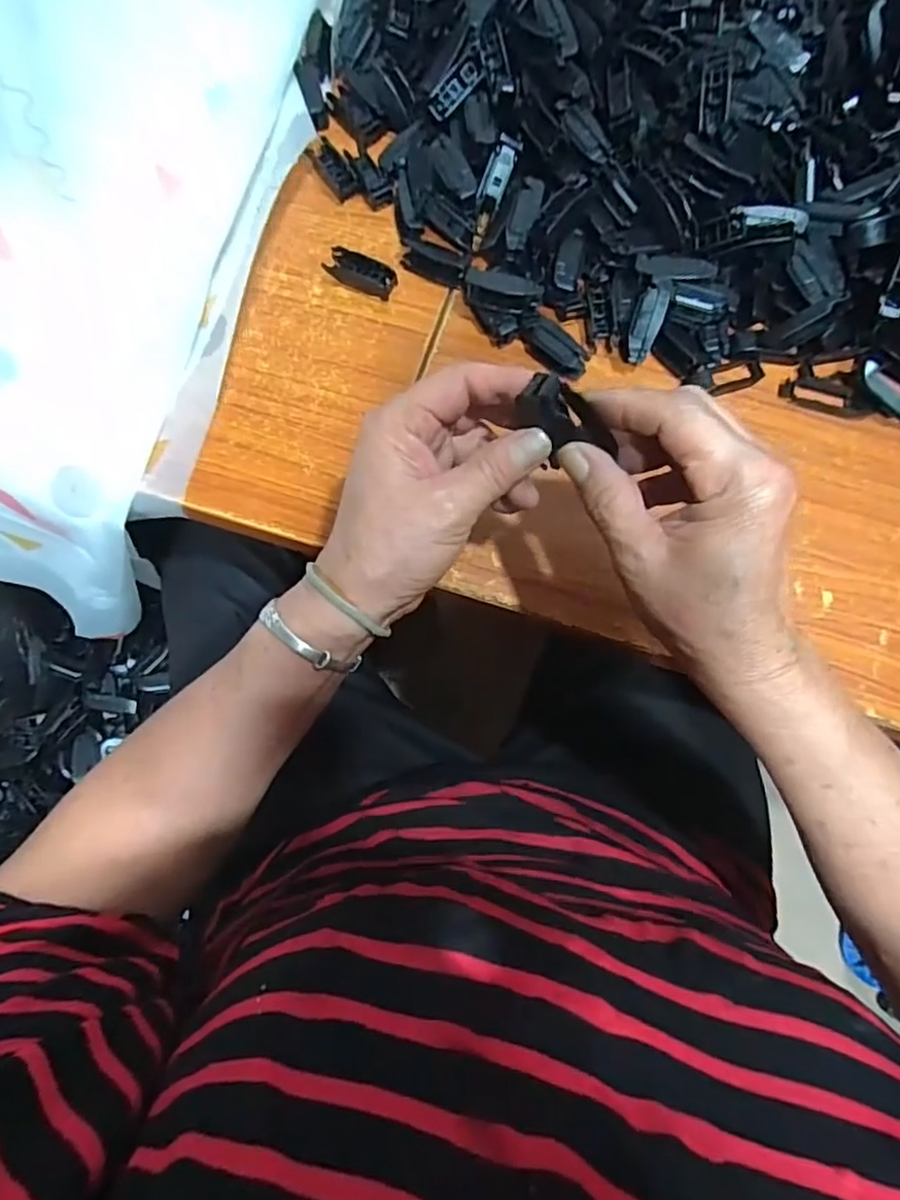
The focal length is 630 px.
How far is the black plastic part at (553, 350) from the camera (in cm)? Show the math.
Edges: (523, 318), (583, 373)
Actual size ≈ 5.3 cm
Apparent size = √((583 − 523)² + (373 − 318)²) = 81 px
Depth = focal length × actual size / apparent size = 630 × 5.3 / 81 = 41.2 cm
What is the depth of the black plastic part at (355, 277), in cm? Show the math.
Edges: (322, 264), (392, 291)
Actual size ≈ 5.0 cm
Apparent size = √((392 − 322)² + (291 − 264)²) = 75 px
Depth = focal length × actual size / apparent size = 630 × 5.0 / 75 = 42.0 cm
